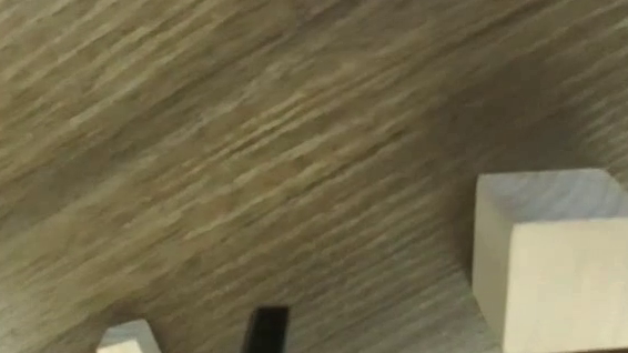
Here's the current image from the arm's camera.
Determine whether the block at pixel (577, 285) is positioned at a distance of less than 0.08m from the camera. No.
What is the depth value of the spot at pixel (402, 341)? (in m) 0.197m.
